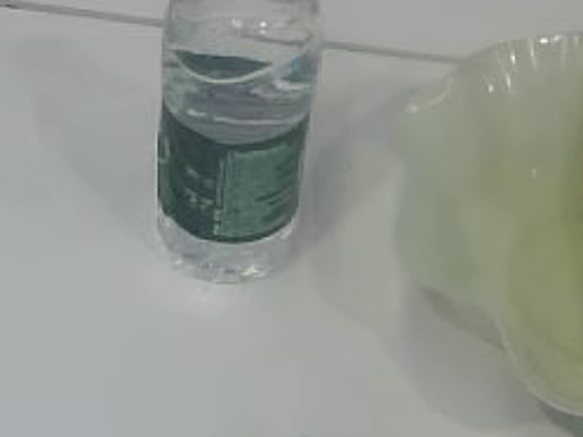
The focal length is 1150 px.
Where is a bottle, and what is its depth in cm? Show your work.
Position in the image: (240, 52)
Edges: (162, 55), (317, 62)
Size in the image = √((317 − 162)² + (62 − 55)²) = 155 px
True size ≈ 5.4 cm
Distance from the camera = focal length × true size ÷ size in the image = 1150 × 5.4 ÷ 155 = 40.1 cm
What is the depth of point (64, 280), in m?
0.466
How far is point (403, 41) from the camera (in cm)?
60.3
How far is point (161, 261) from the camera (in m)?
0.477
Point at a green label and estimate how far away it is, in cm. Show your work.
Position in the image: (231, 193)
Edges: (158, 174), (299, 183)
Size in the image = √((299 − 158)² + (183 − 174)²) = 141 px
True size ≈ 5.4 cm
Distance from the camera = focal length × true size ÷ size in the image = 1150 × 5.4 ÷ 141 = 44.0 cm
